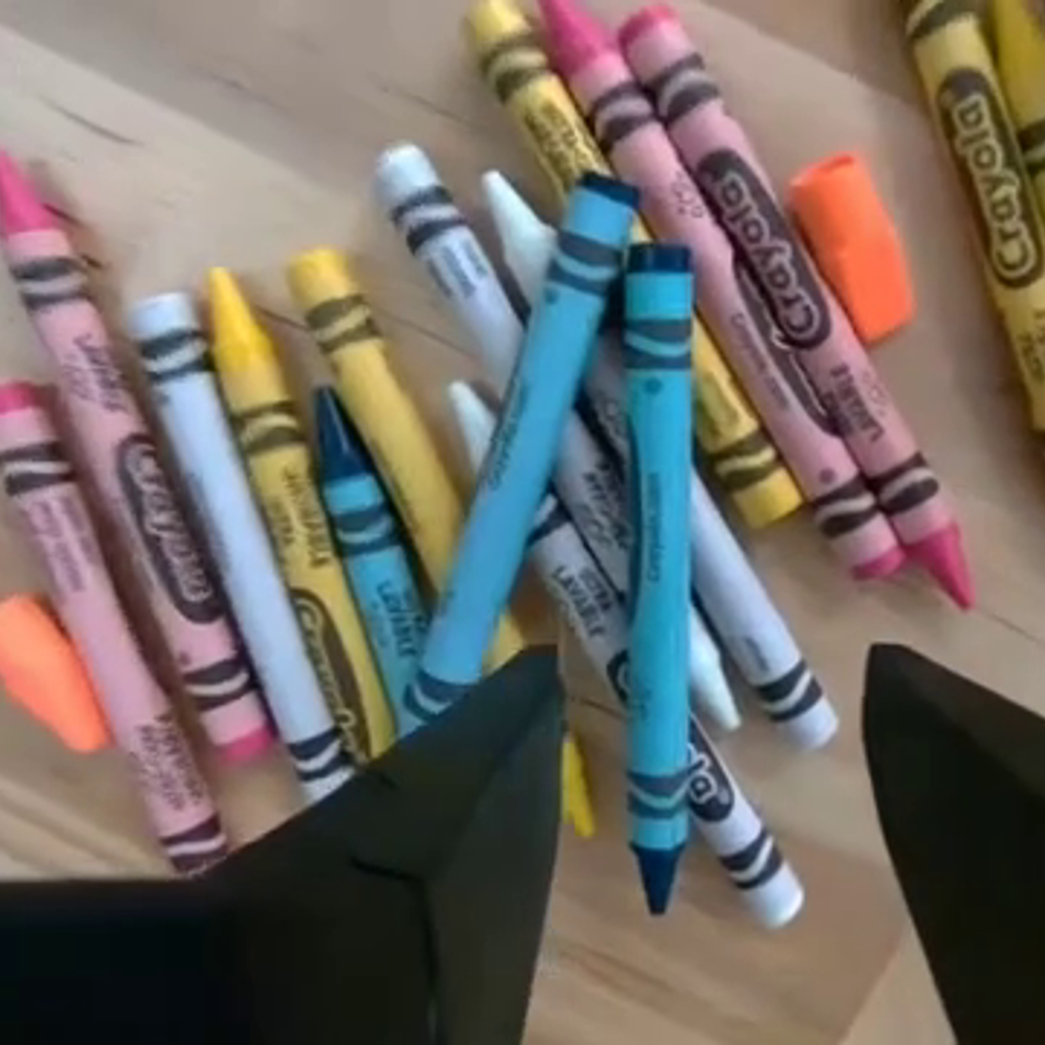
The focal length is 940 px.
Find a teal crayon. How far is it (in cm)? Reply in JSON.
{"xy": [657, 303], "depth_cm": 11.8}
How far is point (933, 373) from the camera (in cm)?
13.0
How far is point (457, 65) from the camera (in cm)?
13.0
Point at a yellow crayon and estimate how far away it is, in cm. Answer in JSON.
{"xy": [747, 465], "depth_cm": 12.8}
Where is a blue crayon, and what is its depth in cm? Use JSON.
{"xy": [599, 219], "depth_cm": 11.8}
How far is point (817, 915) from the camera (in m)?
0.147
